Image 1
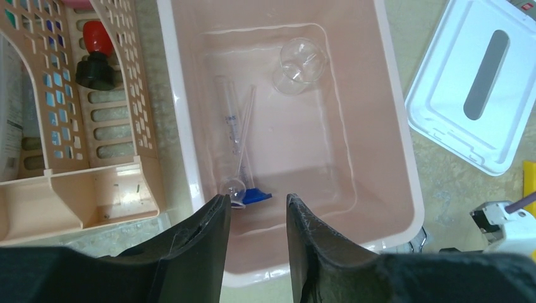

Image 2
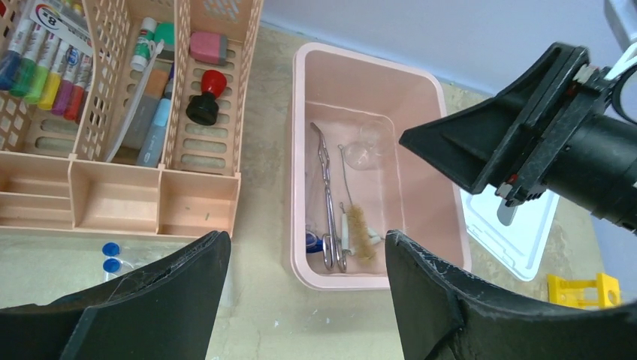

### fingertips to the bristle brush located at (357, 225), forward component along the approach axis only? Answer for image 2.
approx. 201 millimeters

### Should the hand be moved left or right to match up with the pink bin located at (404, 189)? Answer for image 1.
right

